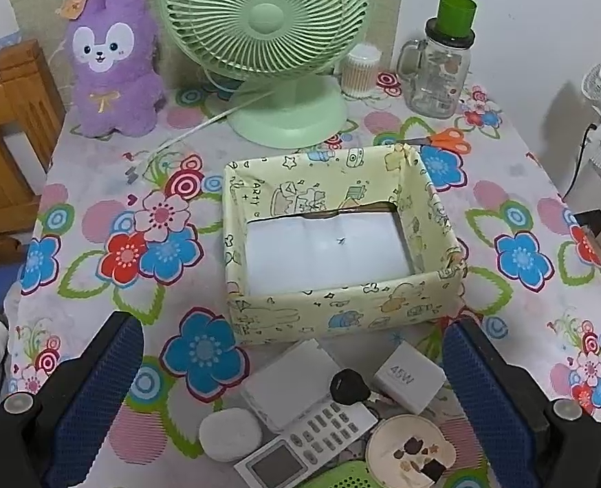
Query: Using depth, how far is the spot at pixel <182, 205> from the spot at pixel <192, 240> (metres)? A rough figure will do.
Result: 0.05 m
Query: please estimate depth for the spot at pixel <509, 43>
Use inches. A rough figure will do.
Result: 27 in
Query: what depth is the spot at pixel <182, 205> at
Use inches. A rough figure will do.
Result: 19 in
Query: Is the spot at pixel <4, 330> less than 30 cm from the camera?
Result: no
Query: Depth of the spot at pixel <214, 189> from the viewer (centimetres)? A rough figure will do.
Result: 51 cm
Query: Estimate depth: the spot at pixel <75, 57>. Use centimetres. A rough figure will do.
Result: 47 cm
